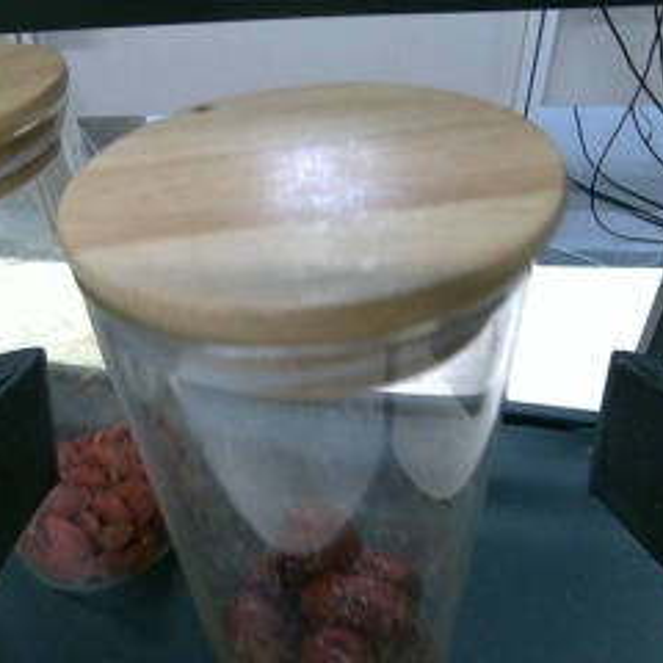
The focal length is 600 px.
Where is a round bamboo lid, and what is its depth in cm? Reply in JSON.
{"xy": [310, 214], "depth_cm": 7.2}
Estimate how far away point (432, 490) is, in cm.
9.2
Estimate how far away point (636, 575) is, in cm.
19.2
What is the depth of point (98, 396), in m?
0.16
